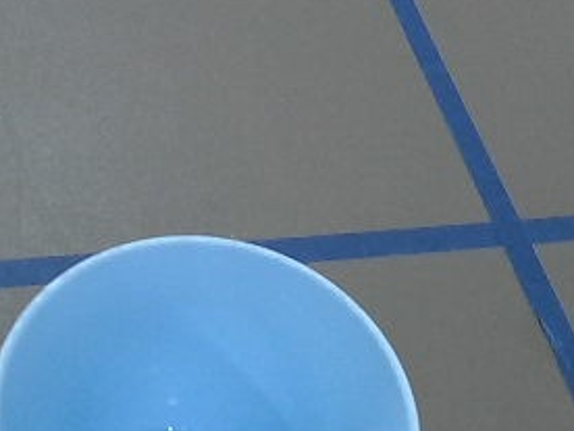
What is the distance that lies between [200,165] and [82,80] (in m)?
0.056

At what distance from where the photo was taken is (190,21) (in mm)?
367

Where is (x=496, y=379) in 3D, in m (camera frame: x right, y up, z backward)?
(0.060, -0.048, -0.289)

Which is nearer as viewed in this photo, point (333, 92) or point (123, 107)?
point (123, 107)

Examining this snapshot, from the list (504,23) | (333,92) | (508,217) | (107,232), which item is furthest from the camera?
(504,23)

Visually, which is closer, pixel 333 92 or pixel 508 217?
pixel 508 217

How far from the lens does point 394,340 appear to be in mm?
291

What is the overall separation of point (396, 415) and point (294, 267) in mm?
35

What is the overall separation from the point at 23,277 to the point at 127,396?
0.237ft

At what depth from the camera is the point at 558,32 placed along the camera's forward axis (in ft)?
1.316

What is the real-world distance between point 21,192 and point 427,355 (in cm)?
13.5

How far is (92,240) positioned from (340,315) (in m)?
0.122

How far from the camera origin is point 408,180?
0.334 m

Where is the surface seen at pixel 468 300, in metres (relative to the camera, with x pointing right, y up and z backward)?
(0.056, -0.027, -0.306)

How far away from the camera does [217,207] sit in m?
0.311

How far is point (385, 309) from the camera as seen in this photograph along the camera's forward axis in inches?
11.72

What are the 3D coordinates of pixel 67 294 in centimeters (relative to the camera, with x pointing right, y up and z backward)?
(-4.3, -1.5, -18.3)

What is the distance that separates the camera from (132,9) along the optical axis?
14.38 inches

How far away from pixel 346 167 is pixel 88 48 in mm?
103

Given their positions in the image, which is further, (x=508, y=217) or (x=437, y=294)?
(x=508, y=217)

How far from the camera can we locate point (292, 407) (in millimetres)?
216

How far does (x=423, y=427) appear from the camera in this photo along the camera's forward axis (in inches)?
10.78

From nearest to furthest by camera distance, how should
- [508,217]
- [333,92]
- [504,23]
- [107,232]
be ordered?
[107,232] → [508,217] → [333,92] → [504,23]
